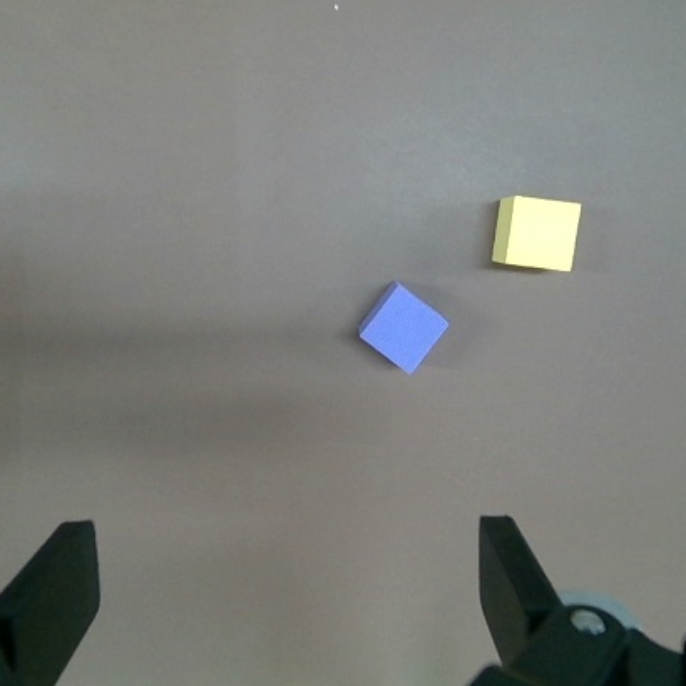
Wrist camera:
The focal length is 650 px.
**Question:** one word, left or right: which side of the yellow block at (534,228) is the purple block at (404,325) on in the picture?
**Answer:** left

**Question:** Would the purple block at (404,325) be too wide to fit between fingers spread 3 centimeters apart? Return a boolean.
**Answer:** true

